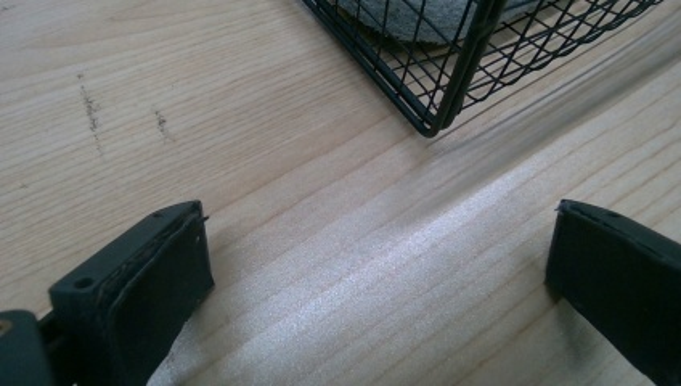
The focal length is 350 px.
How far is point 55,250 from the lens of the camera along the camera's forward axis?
100mm

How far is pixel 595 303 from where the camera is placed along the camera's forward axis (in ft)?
0.25

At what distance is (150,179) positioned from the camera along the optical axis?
111 mm

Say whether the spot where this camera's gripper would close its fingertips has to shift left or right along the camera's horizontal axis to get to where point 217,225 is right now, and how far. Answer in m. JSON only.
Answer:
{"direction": "left", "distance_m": 0.046}

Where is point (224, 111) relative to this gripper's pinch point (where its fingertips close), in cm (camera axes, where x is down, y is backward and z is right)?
(-3.6, -0.9, -5.1)

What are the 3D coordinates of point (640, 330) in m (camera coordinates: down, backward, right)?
(0.026, -0.066, 0.057)

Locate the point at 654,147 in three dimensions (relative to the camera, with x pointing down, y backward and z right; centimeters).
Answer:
(-1.5, -11.5, 10.5)

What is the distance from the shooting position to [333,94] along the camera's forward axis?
12.6 cm

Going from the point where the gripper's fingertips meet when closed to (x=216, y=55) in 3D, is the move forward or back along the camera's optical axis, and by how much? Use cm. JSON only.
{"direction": "forward", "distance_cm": 2.1}

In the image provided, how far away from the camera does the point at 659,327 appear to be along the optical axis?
62mm

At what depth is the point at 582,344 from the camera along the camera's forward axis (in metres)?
0.09

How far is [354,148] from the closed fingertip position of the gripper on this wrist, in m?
0.02

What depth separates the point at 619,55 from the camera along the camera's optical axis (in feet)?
0.44

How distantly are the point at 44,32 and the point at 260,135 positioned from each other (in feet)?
0.35

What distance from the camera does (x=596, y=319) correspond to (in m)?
0.07

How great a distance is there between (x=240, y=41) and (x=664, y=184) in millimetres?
156

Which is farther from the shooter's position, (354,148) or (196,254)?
(354,148)

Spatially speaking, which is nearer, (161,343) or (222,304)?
(161,343)

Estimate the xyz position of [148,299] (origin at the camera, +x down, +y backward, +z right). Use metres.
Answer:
(0.019, -0.062, -0.035)

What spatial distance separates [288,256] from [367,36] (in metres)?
0.09

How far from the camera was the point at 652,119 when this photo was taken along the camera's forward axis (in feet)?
0.40

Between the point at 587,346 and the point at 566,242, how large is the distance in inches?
1.21

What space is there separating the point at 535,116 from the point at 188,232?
11.7 centimetres

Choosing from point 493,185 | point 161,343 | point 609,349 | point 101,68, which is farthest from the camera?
point 101,68

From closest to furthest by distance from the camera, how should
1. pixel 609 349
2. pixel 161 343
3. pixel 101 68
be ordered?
pixel 161 343, pixel 609 349, pixel 101 68

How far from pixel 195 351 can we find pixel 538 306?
0.09 meters

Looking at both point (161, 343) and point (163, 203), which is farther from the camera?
point (163, 203)
